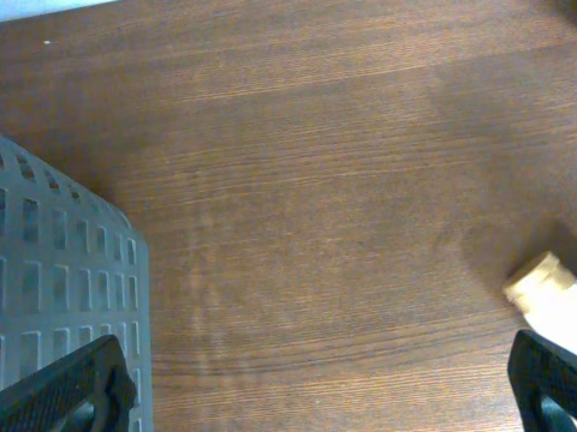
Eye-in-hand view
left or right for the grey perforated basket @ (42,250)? left
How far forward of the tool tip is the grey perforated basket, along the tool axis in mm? 116
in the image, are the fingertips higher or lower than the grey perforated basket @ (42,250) lower
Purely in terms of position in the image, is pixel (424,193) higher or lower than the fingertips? higher
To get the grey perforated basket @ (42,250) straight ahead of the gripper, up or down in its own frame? down
